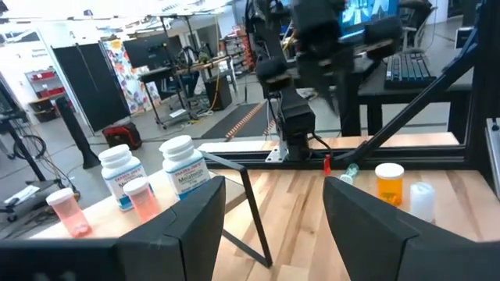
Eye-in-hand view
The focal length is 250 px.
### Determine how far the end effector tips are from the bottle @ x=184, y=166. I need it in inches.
Looks like 9.0 in.

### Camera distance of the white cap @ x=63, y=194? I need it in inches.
The camera is 12.1 in from the white cap @ x=63, y=194.

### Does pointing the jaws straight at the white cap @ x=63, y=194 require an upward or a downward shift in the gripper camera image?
Should be down.

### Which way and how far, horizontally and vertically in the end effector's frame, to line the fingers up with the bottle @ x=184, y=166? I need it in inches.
Aligning the claw with the bottle @ x=184, y=166 in the gripper's frame takes 3.8 in left and 3.2 in down.

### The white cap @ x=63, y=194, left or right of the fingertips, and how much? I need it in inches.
Around 9.5 in left.

